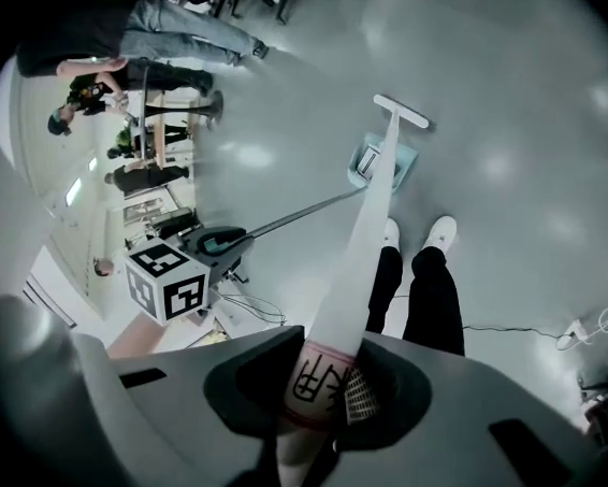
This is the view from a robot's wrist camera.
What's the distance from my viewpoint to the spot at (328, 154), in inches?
About 31.4 in from the camera.
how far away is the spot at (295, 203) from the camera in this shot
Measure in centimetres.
Close to 106.8 cm.
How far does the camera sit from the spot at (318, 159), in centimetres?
The camera is 84.5 cm from the spot at (318, 159).
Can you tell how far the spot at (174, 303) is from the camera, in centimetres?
It's 14.6 cm away.
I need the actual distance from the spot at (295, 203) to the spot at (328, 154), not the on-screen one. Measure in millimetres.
Close to 388 mm.
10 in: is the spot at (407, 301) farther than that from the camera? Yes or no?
yes
